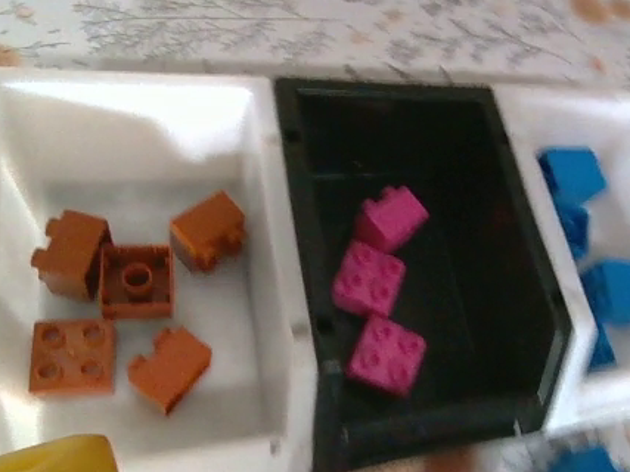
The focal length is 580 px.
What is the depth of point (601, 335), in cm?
33.2
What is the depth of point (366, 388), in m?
0.30
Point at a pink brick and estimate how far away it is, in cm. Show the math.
Pixel: (387, 221)
Opposite edges: (364, 242), (412, 194)
Size in the image = √((412 − 364)² + (242 − 194)²) = 68 px
Real size ≈ 3.8 cm
Depth = focal length × real size ÷ size in the image = 580 × 3.8 ÷ 68 = 32.4 cm
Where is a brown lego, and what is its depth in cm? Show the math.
Pixel: (70, 263)
Opposite edges: (58, 294), (80, 213)
Size in the image = √((80 − 58)² + (294 − 213)²) = 84 px
Real size ≈ 3.9 cm
Depth = focal length × real size ÷ size in the image = 580 × 3.9 ÷ 84 = 26.9 cm
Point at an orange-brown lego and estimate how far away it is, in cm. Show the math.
Pixel: (73, 350)
Opposite edges: (73, 320), (73, 394)
Size in the image = 394 − 320 = 74 px
Real size ≈ 3.2 cm
Depth = focal length × real size ÷ size in the image = 580 × 3.2 ÷ 74 = 25.1 cm
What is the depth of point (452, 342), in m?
0.33
